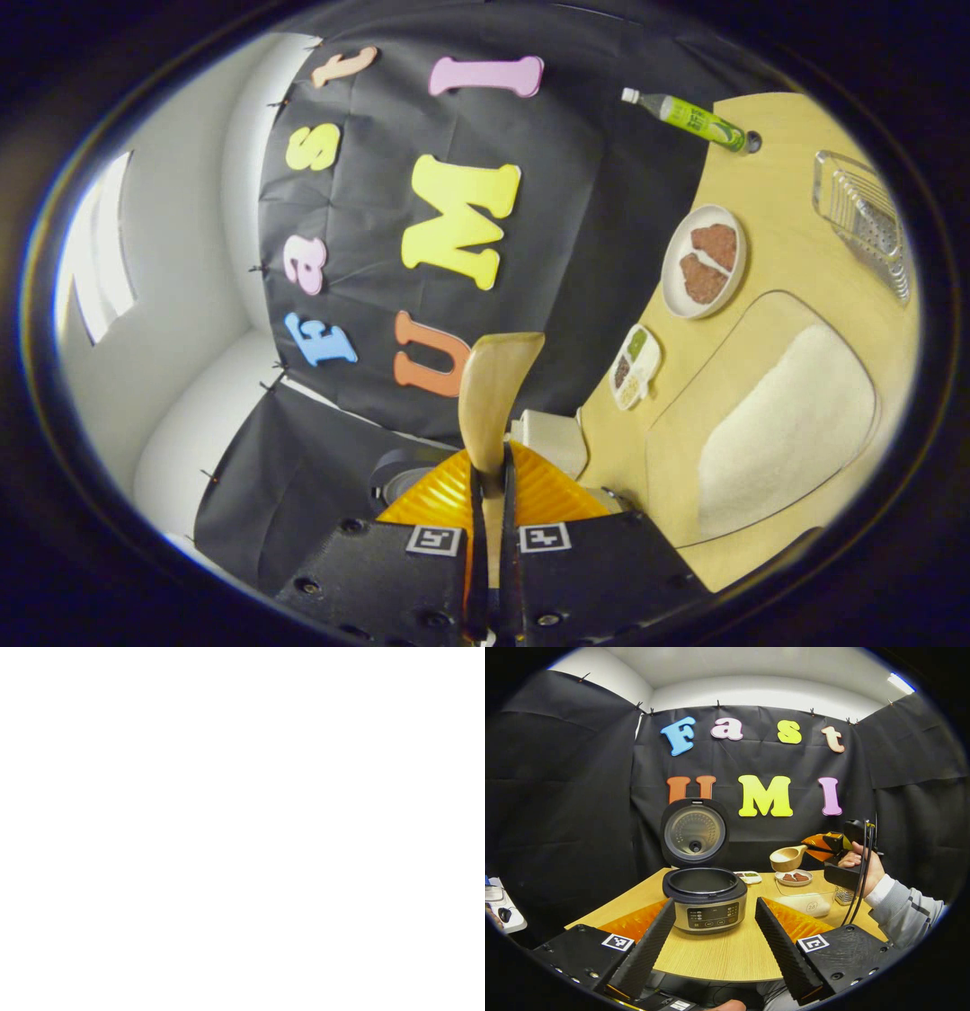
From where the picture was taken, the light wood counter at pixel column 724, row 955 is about 29.4 cm away.
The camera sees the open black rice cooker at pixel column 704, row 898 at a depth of 36.9 cm.
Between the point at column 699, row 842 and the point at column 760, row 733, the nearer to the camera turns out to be the point at column 699, row 842.
